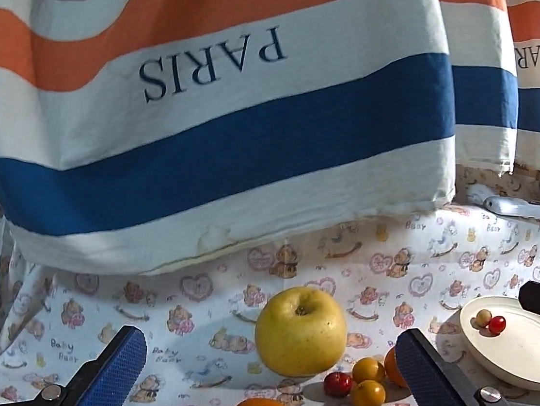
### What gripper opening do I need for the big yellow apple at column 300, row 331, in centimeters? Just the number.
8

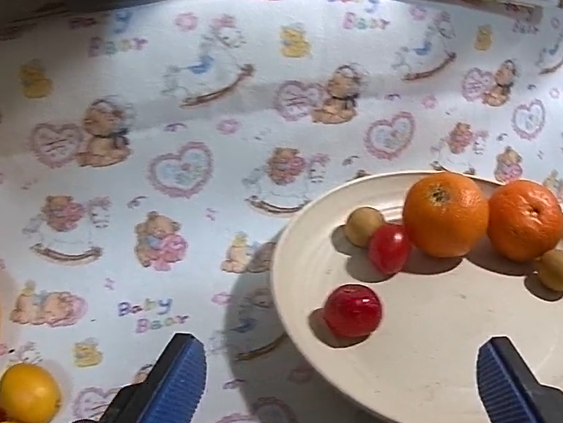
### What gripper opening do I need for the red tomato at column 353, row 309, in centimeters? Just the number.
3

